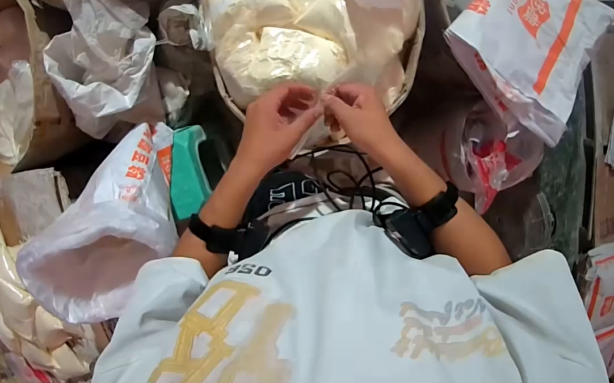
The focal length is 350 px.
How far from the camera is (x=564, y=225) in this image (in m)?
1.505

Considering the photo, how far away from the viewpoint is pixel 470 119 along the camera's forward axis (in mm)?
881

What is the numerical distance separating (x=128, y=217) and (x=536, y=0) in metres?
1.096

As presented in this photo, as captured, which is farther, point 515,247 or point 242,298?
point 515,247

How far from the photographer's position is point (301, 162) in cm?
96.6

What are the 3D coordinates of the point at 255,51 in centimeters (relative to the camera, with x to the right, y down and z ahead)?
(-11.2, -29.5, 69.9)

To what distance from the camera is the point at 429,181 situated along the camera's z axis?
44.2 cm

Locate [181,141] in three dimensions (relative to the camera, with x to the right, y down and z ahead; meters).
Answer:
(-0.401, -0.151, 1.056)

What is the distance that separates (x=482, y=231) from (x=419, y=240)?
88 millimetres

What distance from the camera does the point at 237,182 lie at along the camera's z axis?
0.450m

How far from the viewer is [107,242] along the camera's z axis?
937 mm

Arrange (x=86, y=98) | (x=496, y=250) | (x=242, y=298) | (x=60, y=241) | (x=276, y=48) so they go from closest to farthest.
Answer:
(x=242, y=298)
(x=496, y=250)
(x=60, y=241)
(x=276, y=48)
(x=86, y=98)

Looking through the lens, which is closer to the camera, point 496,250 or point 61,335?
point 496,250

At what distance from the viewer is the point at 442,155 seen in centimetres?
101.7

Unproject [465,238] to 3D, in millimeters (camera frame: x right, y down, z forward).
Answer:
(205, 67, 424)

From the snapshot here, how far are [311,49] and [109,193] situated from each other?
21.11 inches

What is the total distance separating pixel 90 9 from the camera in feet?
2.286

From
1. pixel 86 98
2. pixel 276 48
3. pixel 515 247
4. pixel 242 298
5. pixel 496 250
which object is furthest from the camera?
pixel 515 247

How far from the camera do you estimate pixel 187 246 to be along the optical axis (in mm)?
445

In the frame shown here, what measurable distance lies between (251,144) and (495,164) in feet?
2.193

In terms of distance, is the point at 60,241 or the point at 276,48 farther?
the point at 276,48

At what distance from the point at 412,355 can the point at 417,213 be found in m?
0.242

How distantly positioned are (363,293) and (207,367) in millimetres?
154
